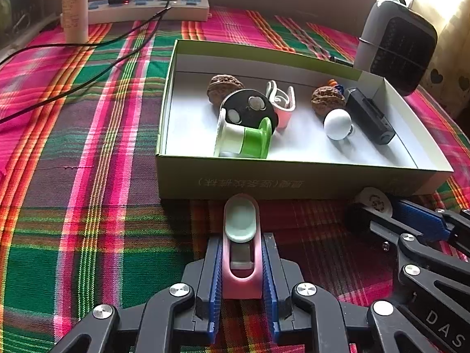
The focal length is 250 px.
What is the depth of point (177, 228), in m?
0.130
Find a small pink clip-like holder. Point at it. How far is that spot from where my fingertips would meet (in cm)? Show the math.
Where the fingertips would meet: pixel (239, 242), depth ≈ 13.1 cm
Small pink clip-like holder: pixel (245, 283), depth ≈ 9.9 cm
Ahead = object depth - fingertip depth = 9.9 - 13.1 = -3.2 cm
Right of the fingertips ≈ 0.3 cm
Down from the fingertips ≈ 1.0 cm
Total distance = √(ahead² + right² + down²) = √((-3.2)² + 0.3² + 1.0²) = 3.4 cm
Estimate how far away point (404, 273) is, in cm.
7.8
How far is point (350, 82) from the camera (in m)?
0.252
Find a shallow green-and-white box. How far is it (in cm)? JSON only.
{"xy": [308, 165], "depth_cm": 12.9}
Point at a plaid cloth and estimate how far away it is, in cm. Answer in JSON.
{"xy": [43, 219], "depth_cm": 11.3}
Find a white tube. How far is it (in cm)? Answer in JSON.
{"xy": [70, 8], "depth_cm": 20.3}
